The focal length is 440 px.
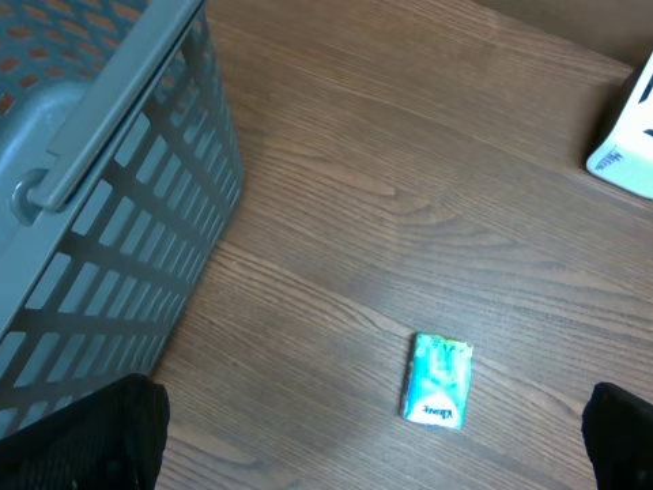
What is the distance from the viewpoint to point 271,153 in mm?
466

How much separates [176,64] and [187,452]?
328 mm

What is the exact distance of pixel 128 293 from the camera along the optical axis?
0.277 meters

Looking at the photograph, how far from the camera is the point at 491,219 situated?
17.18 inches

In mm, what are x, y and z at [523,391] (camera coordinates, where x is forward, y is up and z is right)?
(395, -137, 184)

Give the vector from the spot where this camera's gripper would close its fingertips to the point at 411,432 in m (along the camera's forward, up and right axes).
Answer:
(0.298, -0.136, 0.068)

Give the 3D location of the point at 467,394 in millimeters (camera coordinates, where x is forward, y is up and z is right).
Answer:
(374, -130, 123)

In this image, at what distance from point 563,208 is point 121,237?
40.3 cm

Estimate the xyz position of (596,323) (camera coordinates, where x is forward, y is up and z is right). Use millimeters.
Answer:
(405, -77, 264)

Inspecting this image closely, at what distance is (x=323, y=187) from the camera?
0.454m

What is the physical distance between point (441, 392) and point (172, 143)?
286 millimetres

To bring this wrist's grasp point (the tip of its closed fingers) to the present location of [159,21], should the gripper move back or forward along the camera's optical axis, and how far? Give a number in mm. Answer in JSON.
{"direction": "forward", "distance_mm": 84}

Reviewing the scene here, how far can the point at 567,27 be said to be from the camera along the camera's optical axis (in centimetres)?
47.5

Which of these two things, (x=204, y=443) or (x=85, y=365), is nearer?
(x=85, y=365)

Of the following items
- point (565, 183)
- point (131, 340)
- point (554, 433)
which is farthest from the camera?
point (565, 183)

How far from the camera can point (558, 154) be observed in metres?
0.449

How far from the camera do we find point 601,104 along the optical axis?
1.513 ft

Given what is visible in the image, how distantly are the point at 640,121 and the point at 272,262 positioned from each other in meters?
0.373

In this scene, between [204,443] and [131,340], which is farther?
[204,443]

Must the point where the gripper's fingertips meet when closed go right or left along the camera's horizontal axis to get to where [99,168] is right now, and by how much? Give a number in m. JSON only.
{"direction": "left", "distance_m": 0.092}

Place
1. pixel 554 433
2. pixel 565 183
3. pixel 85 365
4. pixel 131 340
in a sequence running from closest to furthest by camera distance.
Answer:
pixel 85 365 → pixel 131 340 → pixel 554 433 → pixel 565 183

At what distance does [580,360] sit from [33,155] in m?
0.560

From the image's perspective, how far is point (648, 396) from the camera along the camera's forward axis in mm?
386

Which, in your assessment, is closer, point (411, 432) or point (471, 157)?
point (411, 432)

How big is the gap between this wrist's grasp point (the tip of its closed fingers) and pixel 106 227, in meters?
0.177

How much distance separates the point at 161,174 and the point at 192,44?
7.1 centimetres

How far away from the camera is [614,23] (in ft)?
1.459
